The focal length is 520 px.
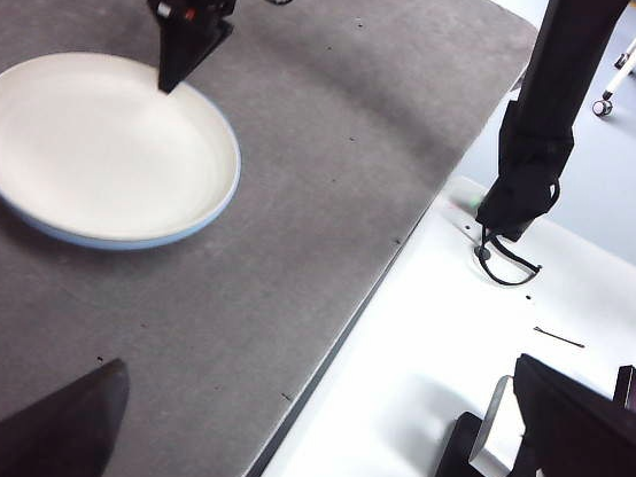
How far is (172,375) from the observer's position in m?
0.439

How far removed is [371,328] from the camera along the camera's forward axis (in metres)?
0.504

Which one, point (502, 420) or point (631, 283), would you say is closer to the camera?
point (502, 420)

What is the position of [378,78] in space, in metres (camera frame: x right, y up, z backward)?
(0.087, 0.231, -0.754)

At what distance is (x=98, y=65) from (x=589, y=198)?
5.883 feet

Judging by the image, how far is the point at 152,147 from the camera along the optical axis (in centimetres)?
52.8

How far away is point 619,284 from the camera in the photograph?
1.974ft

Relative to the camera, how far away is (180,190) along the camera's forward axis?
51.8 cm

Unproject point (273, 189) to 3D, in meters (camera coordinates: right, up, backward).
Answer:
(-0.049, 0.055, -0.582)

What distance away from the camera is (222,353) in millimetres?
459

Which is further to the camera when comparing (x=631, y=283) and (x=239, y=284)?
(x=631, y=283)

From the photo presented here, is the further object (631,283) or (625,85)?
(625,85)

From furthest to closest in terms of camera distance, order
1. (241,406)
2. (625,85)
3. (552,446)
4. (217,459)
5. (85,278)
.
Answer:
(625,85), (85,278), (241,406), (217,459), (552,446)

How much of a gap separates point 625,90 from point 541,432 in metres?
2.727

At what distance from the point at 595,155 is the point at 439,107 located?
157.9 cm

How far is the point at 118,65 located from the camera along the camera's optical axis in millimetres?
533

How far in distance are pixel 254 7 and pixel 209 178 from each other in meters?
0.387

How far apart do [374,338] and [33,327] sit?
0.297 m

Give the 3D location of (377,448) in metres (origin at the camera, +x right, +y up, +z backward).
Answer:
(0.050, -0.177, -0.435)

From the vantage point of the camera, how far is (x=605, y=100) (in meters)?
2.274

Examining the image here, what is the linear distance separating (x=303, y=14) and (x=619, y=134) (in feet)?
6.039

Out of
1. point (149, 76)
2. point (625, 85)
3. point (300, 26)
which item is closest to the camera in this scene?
point (149, 76)

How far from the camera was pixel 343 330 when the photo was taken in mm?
501
